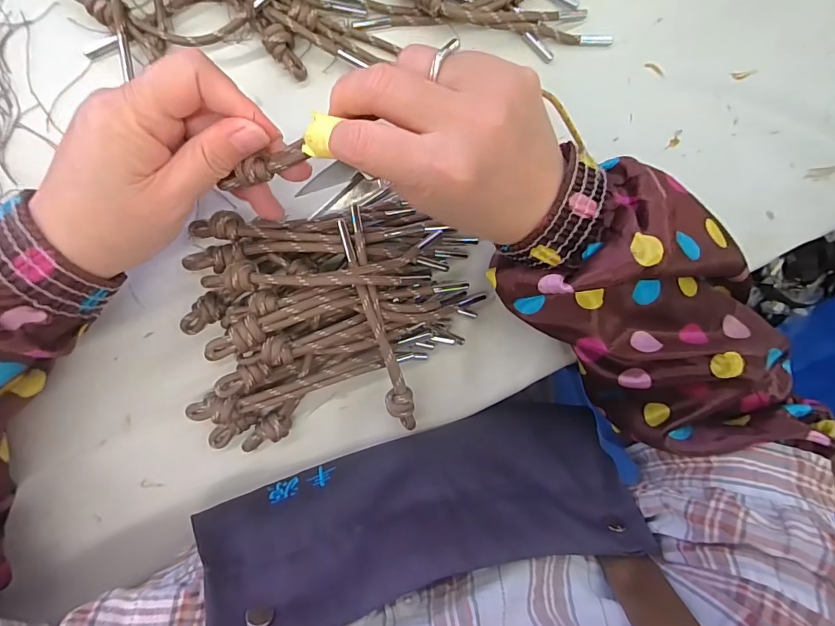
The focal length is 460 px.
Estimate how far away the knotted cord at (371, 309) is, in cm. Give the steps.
Edge pixels: (351, 209), (410, 431)
Real size ~ 13.3 cm
Size in the image = sqrt((410 - 351)**2 + (431 - 209)**2) = 230 px
Distance from the camera = focal length * real size / size in the image = 460 * 13.3 / 230 = 26.6 cm
